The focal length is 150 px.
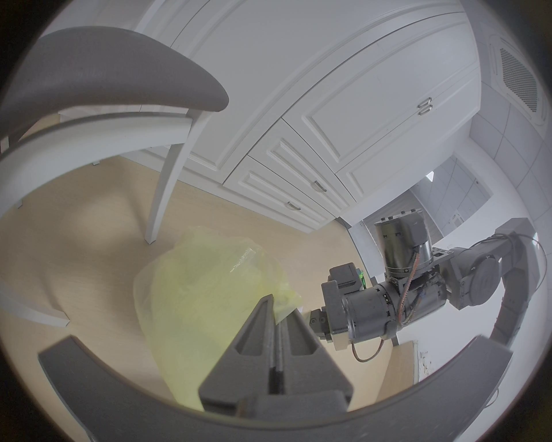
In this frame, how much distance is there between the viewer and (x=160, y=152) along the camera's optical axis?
1.386ft

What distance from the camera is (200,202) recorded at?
0.589 m

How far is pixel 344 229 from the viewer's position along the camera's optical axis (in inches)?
91.65

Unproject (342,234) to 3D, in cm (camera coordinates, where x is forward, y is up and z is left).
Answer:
(206.5, -18.6, -97.1)

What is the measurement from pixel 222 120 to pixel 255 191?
34.9 centimetres

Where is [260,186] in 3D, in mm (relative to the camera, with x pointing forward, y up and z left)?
(674, 161, 72)

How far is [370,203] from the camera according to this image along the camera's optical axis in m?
2.063

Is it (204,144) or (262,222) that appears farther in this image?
(262,222)

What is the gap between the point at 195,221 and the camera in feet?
1.712

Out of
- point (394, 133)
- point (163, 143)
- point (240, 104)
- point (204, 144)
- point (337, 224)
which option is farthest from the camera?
point (337, 224)

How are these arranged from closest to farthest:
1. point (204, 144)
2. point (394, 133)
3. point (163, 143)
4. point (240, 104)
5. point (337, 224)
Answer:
point (163, 143)
point (240, 104)
point (204, 144)
point (394, 133)
point (337, 224)

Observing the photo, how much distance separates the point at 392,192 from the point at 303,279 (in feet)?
7.221

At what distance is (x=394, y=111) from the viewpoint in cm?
43.9

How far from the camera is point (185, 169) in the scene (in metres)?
0.522

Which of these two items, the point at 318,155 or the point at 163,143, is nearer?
the point at 163,143

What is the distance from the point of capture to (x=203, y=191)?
0.631m

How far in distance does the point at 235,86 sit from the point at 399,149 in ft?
2.739

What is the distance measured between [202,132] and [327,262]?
47.07 inches

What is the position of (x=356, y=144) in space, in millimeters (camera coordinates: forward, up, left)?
(568, 344, -357)

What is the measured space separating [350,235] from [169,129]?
9.161ft

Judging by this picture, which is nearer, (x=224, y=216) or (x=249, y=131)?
(x=249, y=131)

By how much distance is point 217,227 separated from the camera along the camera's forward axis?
1.926ft

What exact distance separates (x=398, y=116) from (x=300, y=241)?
911mm
